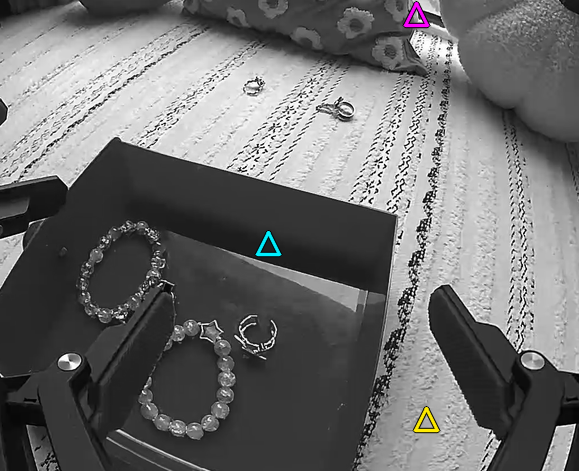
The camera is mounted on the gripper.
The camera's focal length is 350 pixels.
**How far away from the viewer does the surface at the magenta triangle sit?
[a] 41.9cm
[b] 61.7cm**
[a]

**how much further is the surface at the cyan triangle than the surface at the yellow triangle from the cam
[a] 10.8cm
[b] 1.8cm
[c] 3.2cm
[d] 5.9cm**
[d]

